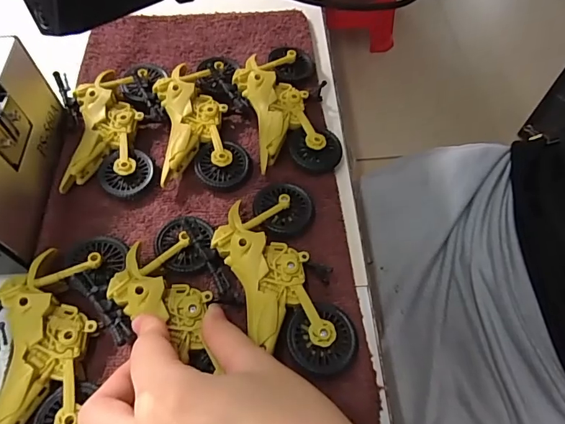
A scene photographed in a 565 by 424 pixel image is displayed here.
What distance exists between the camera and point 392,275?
40.6 centimetres

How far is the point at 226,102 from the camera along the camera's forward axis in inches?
12.12

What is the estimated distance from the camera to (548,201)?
36.7cm

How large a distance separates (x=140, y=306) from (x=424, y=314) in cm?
26.0

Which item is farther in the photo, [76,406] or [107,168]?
[107,168]

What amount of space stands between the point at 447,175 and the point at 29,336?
403mm

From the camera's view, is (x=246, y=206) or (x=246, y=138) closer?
(x=246, y=206)

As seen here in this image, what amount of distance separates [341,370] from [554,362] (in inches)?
9.00

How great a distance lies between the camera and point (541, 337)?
339 millimetres

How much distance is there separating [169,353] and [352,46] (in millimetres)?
1416

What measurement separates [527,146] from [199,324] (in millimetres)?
404

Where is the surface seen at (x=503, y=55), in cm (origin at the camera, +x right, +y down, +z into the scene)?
(63.7, -45.0, 119.1)

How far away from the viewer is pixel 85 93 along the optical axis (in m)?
0.303

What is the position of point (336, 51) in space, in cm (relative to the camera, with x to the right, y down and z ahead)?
(18.3, -54.8, 141.4)

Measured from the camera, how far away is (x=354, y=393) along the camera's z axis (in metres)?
0.215

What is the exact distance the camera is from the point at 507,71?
121.2 centimetres

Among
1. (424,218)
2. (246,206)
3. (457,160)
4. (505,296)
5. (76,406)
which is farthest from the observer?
(457,160)

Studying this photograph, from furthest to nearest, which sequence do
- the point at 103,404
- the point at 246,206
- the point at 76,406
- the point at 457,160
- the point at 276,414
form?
1. the point at 457,160
2. the point at 246,206
3. the point at 76,406
4. the point at 103,404
5. the point at 276,414

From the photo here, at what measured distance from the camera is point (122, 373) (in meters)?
0.199

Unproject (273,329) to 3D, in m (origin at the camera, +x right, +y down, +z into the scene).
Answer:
(-0.005, 0.061, 0.215)

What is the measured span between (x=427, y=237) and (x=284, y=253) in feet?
0.722

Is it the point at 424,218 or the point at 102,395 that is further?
the point at 424,218

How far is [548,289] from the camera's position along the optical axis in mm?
363
